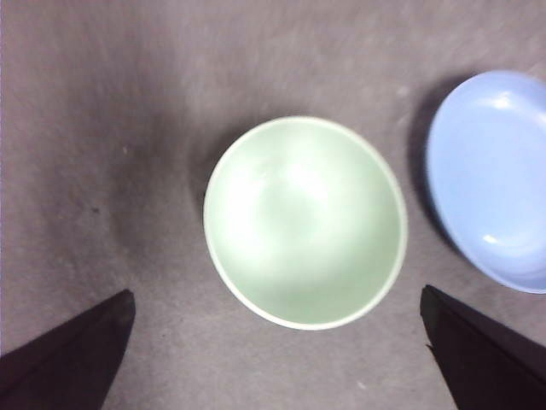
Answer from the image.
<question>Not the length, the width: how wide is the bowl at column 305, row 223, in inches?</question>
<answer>In reality, the bowl at column 305, row 223 is 5.5 inches wide.</answer>
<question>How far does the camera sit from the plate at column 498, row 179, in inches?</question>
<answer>From the viewpoint of this photo, the plate at column 498, row 179 is 13.9 inches away.</answer>
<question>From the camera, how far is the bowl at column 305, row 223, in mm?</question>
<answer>The depth of the bowl at column 305, row 223 is 301 millimetres.</answer>
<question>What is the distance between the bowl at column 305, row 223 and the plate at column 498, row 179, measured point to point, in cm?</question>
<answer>Taking depth into account, the bowl at column 305, row 223 and the plate at column 498, row 179 are 19.0 centimetres apart.</answer>
